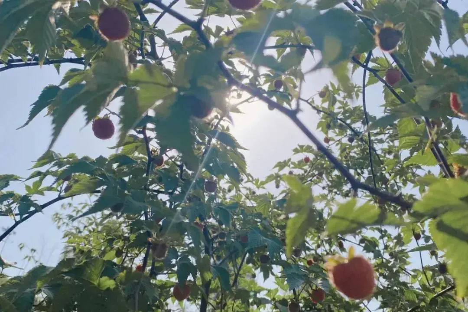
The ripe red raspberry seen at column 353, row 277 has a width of 0.02m.
